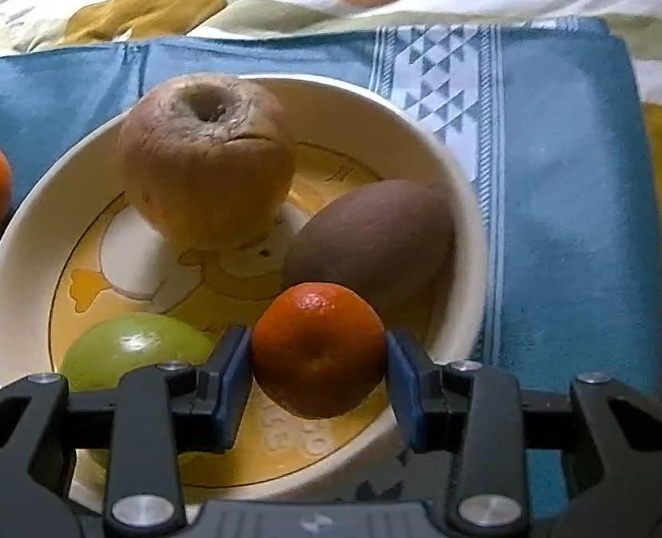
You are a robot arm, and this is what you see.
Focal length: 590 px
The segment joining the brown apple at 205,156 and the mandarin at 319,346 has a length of 9.8 centimeters.
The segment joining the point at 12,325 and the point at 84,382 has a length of 7.2 centimeters.
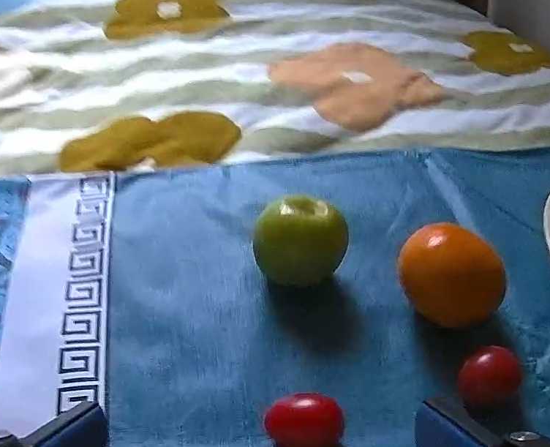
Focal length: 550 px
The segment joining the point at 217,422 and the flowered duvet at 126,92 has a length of 71.6 centimeters.
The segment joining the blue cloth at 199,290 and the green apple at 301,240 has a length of 6.8 centimeters.
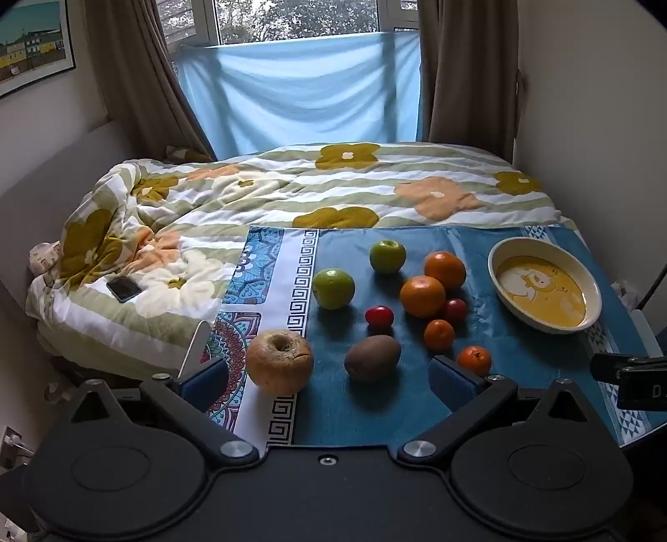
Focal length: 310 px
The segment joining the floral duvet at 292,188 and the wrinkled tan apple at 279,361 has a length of 93.2 centimeters.
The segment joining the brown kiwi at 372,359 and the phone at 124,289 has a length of 79.4 centimeters.
